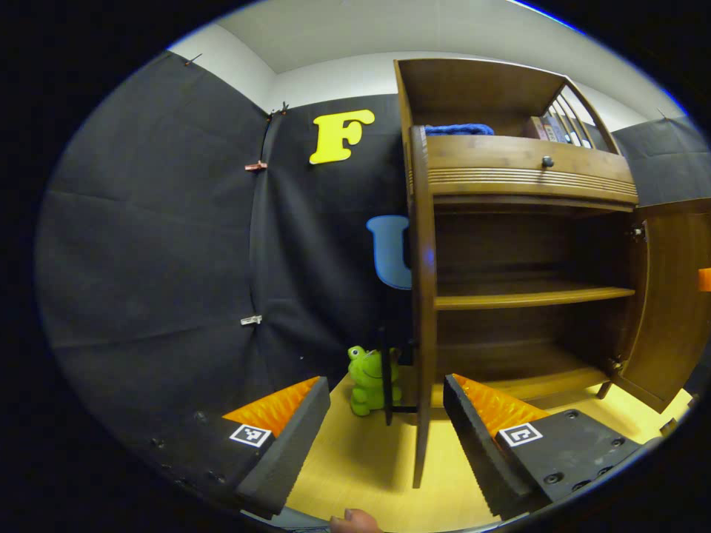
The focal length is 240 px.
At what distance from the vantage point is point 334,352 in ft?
3.240

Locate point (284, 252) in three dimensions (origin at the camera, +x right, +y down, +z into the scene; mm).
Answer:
(-306, -66, 976)

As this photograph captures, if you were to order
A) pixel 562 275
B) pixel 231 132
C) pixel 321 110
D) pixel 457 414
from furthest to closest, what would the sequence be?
pixel 321 110, pixel 231 132, pixel 562 275, pixel 457 414

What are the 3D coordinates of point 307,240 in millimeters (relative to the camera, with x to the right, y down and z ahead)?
(-198, -119, 957)

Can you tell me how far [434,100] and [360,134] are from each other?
365 mm

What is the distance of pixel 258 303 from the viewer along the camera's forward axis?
94.3cm

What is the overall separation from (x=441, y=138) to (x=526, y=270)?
0.569m

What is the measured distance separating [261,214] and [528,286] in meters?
1.018

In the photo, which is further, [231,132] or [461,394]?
[231,132]

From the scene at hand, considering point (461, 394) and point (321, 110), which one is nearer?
point (461, 394)

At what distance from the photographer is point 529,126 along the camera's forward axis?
536 mm

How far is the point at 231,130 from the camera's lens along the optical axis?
736mm

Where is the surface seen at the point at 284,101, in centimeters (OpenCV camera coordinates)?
(-43.8, -103.2, 96.3)

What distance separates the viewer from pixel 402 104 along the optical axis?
0.444m

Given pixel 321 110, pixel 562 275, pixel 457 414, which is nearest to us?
pixel 457 414

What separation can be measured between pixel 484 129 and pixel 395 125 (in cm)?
59.1

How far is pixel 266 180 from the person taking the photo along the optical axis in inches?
37.61

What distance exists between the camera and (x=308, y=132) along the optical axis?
0.937 meters

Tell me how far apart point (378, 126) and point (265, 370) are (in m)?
1.329

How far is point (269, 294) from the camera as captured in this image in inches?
38.19

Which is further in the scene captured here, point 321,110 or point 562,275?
point 321,110

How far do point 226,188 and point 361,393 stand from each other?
0.927 m

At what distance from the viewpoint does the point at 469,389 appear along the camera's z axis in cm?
10.7
